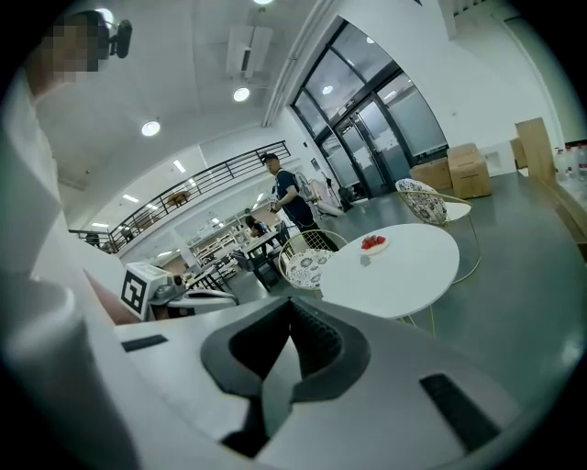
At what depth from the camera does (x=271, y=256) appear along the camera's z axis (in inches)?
100.43

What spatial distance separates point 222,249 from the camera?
4.351m

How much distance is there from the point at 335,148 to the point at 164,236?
6416 mm

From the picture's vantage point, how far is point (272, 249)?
2.943m

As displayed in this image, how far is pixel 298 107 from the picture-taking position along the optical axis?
4.143 meters

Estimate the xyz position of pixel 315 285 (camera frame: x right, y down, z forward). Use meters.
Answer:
(0.140, 0.322, 0.807)

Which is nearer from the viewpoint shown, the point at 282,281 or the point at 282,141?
the point at 282,281

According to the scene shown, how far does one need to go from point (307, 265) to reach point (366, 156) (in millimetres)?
3925

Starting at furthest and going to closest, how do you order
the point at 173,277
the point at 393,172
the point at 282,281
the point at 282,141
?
the point at 282,141, the point at 393,172, the point at 282,281, the point at 173,277

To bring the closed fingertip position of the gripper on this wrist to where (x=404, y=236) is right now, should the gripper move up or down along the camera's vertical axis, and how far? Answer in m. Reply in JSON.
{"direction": "up", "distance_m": 0.035}

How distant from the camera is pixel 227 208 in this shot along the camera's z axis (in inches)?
177.72

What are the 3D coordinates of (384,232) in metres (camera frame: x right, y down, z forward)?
(0.427, 0.003, 0.579)

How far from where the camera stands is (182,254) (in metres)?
3.806

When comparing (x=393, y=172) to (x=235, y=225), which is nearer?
(x=393, y=172)

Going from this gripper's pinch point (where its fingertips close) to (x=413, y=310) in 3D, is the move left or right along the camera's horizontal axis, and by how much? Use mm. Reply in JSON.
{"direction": "right", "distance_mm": 264}

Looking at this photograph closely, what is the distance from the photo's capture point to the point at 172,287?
179 mm

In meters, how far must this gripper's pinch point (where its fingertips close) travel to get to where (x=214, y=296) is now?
0.176

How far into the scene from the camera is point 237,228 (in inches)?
183.27

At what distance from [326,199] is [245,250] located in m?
3.510

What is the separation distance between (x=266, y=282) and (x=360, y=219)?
248.8 centimetres

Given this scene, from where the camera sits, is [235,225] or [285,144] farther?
[285,144]

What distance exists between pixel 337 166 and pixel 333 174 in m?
0.326

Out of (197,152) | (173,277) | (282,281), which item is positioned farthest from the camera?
(197,152)

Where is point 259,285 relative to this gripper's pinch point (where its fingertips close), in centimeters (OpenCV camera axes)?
(-66.1, 99.7, 250.4)

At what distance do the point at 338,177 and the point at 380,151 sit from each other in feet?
5.919

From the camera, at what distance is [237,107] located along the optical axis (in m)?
4.011

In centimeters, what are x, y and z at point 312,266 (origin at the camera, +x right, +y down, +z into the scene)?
(14.3, 25.6, 100.3)
